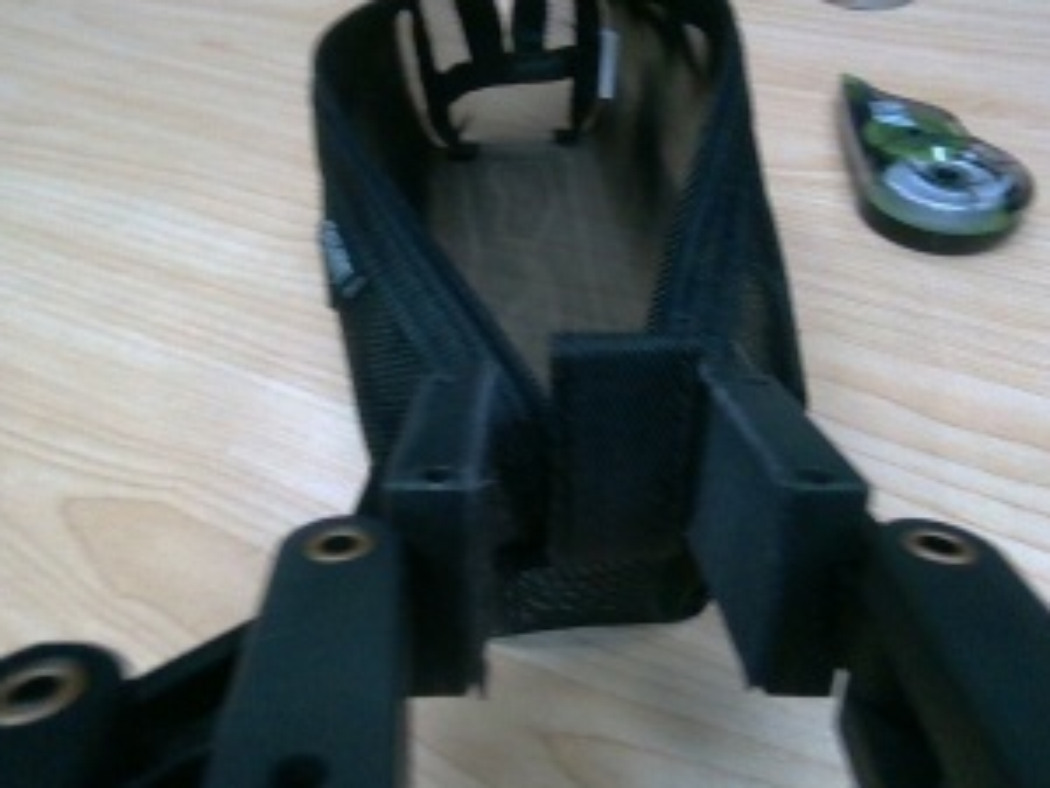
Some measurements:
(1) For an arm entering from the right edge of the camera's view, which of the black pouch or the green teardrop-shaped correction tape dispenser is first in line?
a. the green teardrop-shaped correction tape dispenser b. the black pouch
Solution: a.
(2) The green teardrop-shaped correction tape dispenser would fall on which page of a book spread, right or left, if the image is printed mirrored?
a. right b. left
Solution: b.
